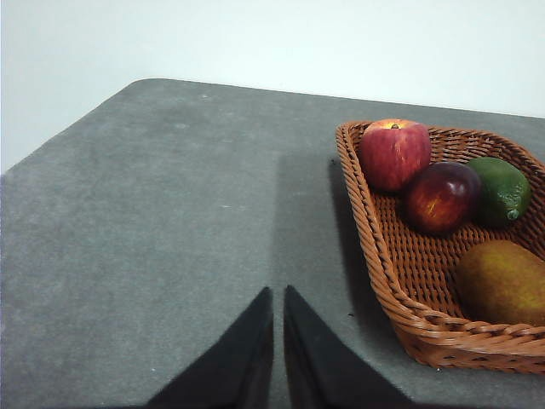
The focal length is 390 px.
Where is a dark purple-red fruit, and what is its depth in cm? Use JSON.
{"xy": [440, 198], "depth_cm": 31.8}
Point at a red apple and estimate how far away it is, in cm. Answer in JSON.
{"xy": [394, 153], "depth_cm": 36.3}
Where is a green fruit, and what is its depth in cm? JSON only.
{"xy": [502, 191], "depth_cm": 33.7}
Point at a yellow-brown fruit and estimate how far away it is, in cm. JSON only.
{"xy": [502, 280], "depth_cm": 24.4}
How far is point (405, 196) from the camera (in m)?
0.351
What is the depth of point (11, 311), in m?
0.250
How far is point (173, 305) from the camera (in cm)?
26.7
